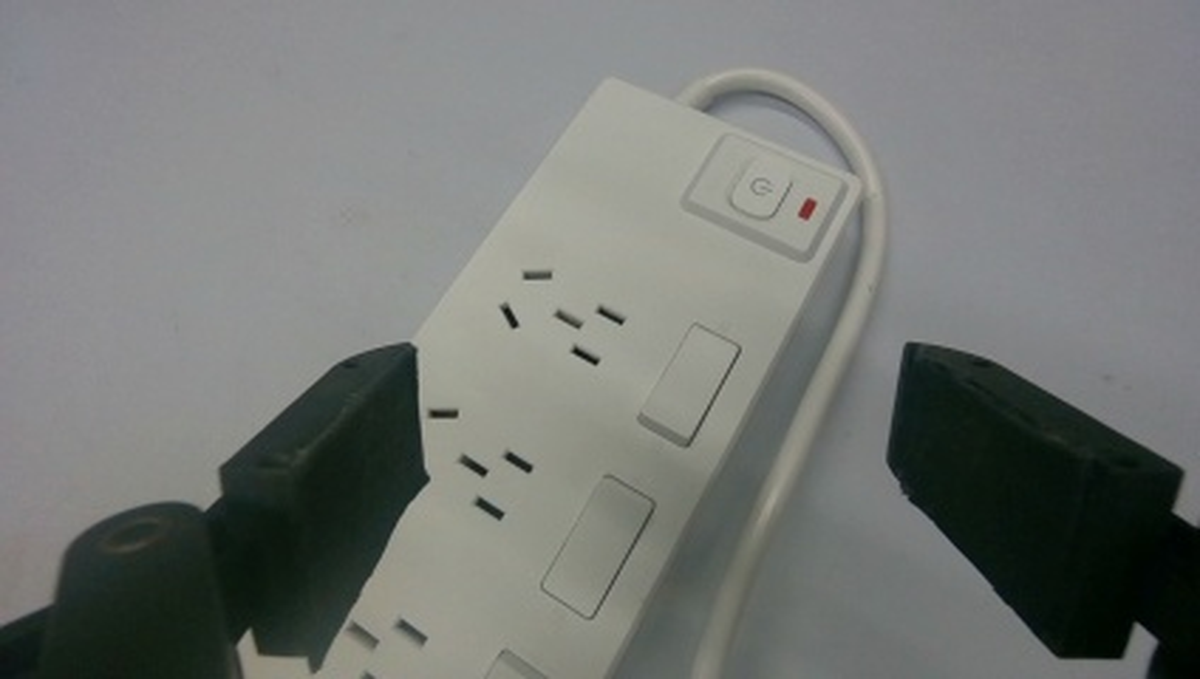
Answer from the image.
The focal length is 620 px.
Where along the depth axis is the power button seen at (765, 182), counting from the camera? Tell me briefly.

Maybe 6.6 inches.

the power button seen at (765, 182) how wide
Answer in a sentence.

I'd estimate 0.5 inches.

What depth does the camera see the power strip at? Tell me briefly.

About 6.2 inches from the camera.

